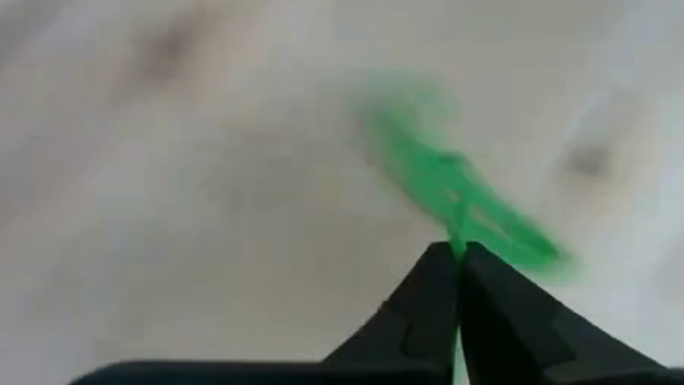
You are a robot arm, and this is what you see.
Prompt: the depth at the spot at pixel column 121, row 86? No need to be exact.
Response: around 12 cm

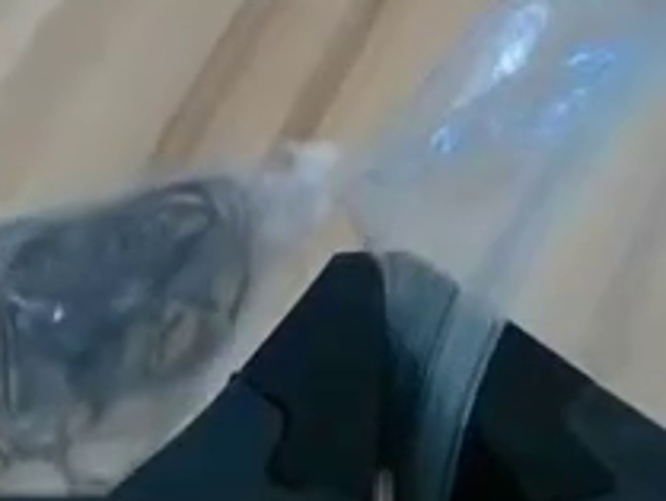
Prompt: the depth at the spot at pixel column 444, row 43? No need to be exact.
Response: around 35 cm

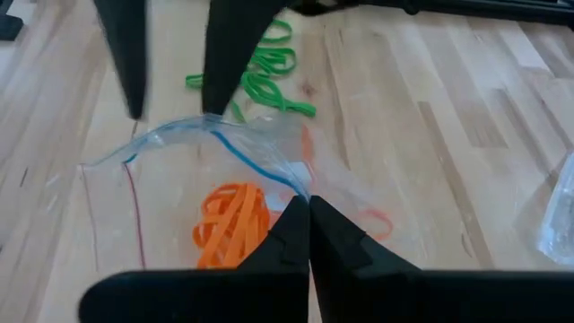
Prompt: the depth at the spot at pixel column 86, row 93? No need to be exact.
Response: around 25 cm

